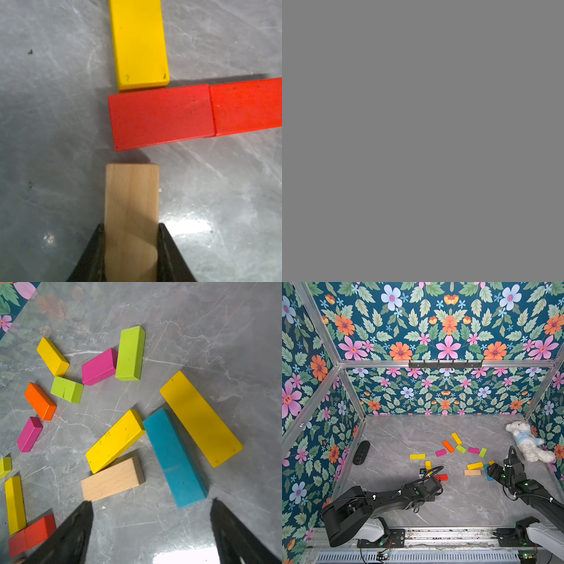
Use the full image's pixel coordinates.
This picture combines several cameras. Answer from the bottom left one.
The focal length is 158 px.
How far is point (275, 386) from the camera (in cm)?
13.4
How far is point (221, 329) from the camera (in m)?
0.160
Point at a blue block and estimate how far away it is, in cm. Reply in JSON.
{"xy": [174, 458], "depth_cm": 15.5}
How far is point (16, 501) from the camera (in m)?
0.293
